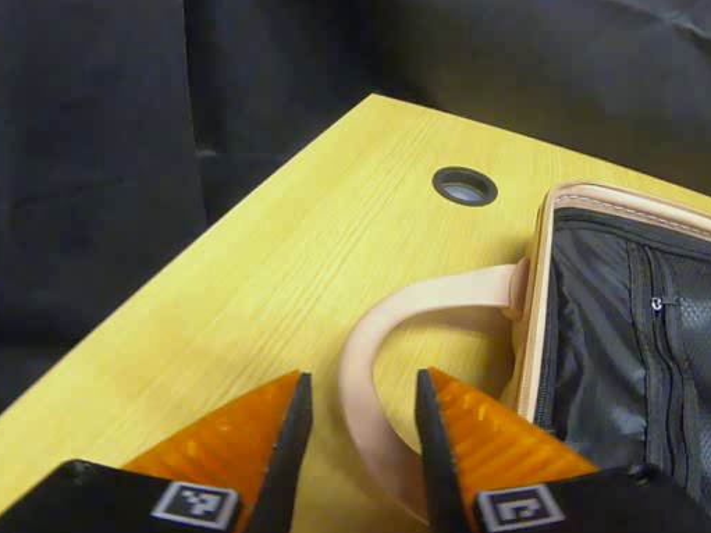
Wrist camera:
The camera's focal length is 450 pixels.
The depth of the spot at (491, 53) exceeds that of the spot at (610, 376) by 203 mm.
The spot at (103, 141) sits 404 mm from the camera.
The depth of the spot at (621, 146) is 366 mm.
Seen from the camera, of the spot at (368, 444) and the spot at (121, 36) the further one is the spot at (121, 36).
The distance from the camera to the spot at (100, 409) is 153 mm.
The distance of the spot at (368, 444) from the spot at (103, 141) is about 438 mm.
